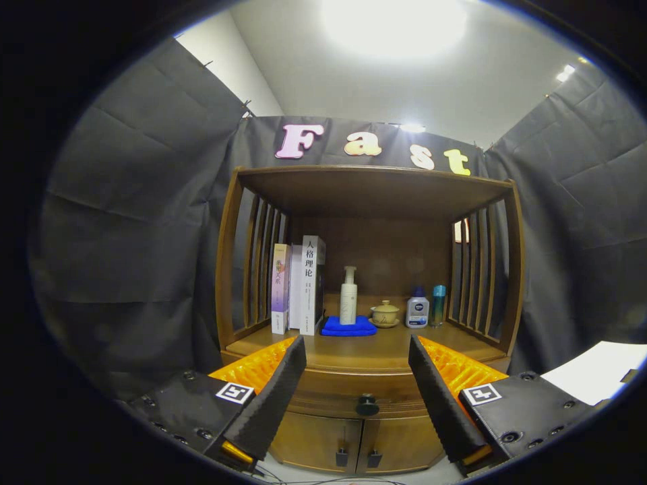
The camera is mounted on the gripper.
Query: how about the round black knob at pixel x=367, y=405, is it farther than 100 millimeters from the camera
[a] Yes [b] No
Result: [a]
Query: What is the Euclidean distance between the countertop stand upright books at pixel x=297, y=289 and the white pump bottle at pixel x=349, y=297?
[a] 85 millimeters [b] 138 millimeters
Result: [b]
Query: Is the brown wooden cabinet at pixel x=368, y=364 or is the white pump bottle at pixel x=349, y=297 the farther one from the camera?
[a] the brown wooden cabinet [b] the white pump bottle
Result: [b]
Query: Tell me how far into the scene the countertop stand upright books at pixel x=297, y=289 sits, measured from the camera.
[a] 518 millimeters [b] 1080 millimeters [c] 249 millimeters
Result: [a]
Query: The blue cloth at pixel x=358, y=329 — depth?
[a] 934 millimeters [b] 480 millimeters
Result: [b]
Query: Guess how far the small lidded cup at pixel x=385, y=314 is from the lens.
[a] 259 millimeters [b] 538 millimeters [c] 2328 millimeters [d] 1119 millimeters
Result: [b]
